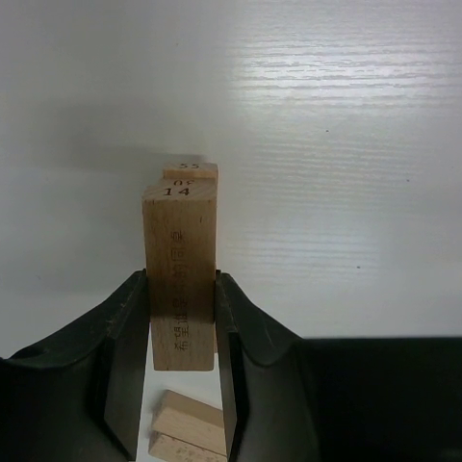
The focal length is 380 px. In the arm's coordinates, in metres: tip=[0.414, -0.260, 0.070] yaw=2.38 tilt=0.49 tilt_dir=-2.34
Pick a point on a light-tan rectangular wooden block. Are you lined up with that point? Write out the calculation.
Light-tan rectangular wooden block: at (166, 448)
Where the gripper would land: (181, 278)
Offset right in the image ≈ -0.017 m
Offset up in the image ≈ -0.164 m
Image right, in the arm's axes = (cos(yaw), sin(yaw)) = (cos(2.38), sin(2.38)) = (-0.724, 0.690)
Image up, in the arm's axes = (-sin(yaw), cos(yaw)) = (-0.690, -0.724)
Move = offset right × image right + offset up × image up = -0.017 × (-0.724, 0.690) + (-0.164) × (-0.690, -0.724) = (0.125, 0.107) m
Goal = tip + move = (0.414, -0.260) + (0.125, 0.107) = (0.539, -0.153) m
Length of the move = √(0.125² + 0.107²) = 0.165 m
Lined up (within 0.02 m)? 0.165 ≥ 0.02, so no
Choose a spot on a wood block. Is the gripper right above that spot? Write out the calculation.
Wood block: at (186, 419)
Where the gripper would land: (181, 278)
Offset right in the image ≈ -0.003 m
Offset up in the image ≈ -0.136 m
Image right, in the arm's axes = (cos(yaw), sin(yaw)) = (cos(2.38), sin(2.38)) = (-0.724, 0.690)
Image up, in the arm's axes = (-sin(yaw), cos(yaw)) = (-0.690, -0.724)
Move = offset right × image right + offset up × image up = -0.003 × (-0.724, 0.690) + (-0.136) × (-0.690, -0.724) = (0.096, 0.096) m
Goal = tip + move = (0.414, -0.260) + (0.096, 0.096) = (0.510, -0.164) m
Length of the move = √(0.096² + 0.096²) = 0.136 m
Lined up (within 0.02 m)? 0.136 ≥ 0.02, so no
